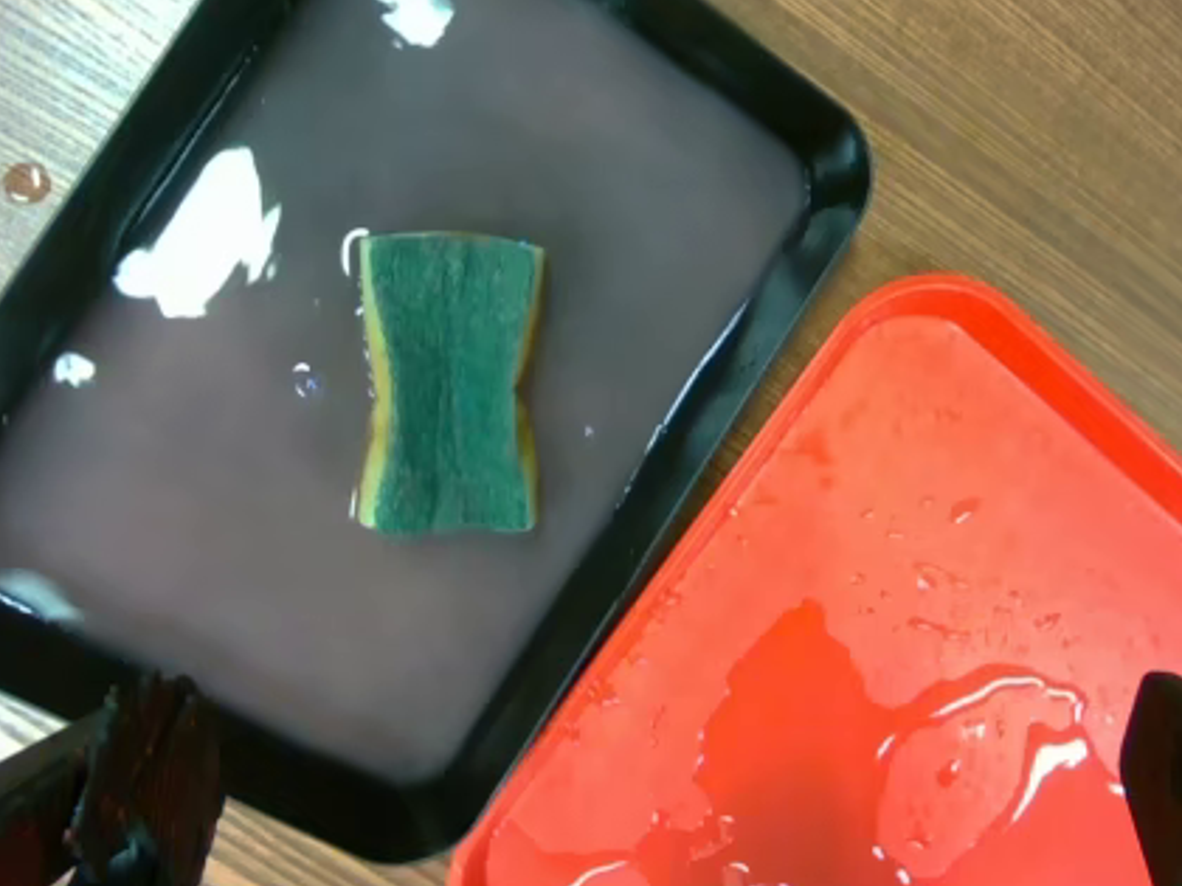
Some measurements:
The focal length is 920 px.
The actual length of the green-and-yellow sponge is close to 9 cm.
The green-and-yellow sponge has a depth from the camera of 27 cm.
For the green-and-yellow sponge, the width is 4 cm.
